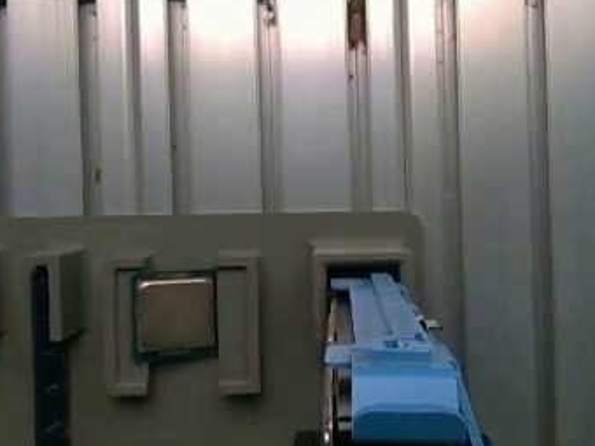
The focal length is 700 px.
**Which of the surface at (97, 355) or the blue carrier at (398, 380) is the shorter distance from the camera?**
The blue carrier at (398, 380).

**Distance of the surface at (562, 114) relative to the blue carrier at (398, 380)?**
About 22.3cm.

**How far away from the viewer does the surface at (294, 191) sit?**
About 31.0cm.

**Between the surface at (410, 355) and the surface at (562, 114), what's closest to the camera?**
The surface at (410, 355).

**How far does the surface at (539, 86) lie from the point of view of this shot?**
About 30.6cm.

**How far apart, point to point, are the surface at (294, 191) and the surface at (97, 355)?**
About 11.1cm.

